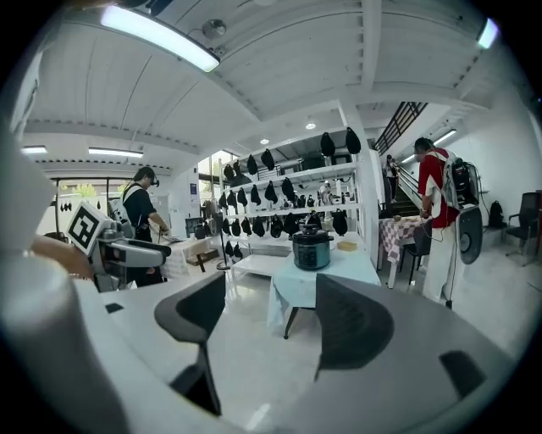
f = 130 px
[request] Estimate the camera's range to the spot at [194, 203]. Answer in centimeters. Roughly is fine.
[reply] Estimated at 464 cm.
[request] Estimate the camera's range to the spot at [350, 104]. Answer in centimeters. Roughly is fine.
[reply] Estimated at 136 cm.
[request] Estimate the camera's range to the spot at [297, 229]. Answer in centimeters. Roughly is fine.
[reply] Estimated at 142 cm.
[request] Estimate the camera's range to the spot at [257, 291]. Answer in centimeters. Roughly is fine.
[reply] Estimated at 159 cm.
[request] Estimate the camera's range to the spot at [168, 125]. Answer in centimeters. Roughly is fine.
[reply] Estimated at 178 cm.
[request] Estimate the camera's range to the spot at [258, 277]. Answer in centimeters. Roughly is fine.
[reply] Estimated at 195 cm.
